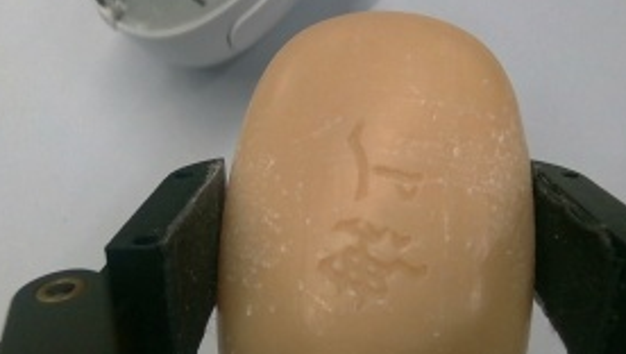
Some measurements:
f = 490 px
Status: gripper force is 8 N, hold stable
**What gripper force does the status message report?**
8 N

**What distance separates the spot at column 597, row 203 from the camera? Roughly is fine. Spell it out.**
Eight centimetres

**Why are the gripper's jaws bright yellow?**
They aren't yellow; the jaws are dark, close to black.

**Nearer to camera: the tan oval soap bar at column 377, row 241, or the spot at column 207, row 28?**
The tan oval soap bar at column 377, row 241

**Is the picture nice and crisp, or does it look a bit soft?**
It looks a bit soft and low in resolution, though the main shapes are still clear.

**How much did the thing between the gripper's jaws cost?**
Can't tell from the photo.

